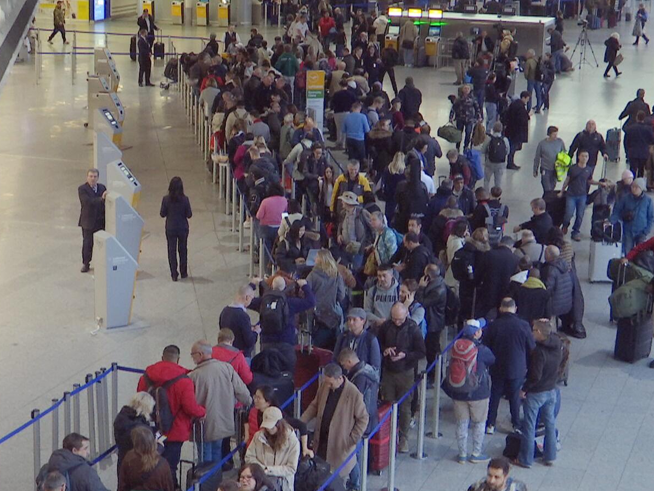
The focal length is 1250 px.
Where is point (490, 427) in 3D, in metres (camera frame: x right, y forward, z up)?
(1.40, 10.81, -1.56)

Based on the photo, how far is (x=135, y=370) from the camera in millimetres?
9676

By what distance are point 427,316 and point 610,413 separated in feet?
5.95

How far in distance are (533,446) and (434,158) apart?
954 centimetres

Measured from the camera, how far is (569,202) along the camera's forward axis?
15.9 meters

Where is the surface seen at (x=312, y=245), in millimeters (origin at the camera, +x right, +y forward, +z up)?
(-155, 13330, -3)

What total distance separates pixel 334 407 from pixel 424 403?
1456mm

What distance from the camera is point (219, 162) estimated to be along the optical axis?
18.8m

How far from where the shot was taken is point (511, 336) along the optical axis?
398 inches

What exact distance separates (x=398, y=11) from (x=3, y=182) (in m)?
17.0

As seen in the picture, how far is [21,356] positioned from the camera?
12195mm

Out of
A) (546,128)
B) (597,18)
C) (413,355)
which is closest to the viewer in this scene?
(413,355)

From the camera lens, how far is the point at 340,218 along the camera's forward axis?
46.4 feet

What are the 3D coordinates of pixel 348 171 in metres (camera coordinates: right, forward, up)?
(0.26, 15.34, 0.91)

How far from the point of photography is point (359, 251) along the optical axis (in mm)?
13625

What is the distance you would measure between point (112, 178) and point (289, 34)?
16.2 metres

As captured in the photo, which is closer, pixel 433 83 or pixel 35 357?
pixel 35 357

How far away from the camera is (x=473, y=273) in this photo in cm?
1269

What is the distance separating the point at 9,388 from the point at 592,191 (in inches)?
335

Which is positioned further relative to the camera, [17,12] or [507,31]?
[507,31]

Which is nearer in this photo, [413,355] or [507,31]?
[413,355]

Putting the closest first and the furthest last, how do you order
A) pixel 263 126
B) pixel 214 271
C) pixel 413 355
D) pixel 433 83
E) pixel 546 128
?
pixel 413 355 → pixel 214 271 → pixel 263 126 → pixel 546 128 → pixel 433 83

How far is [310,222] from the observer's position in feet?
44.1
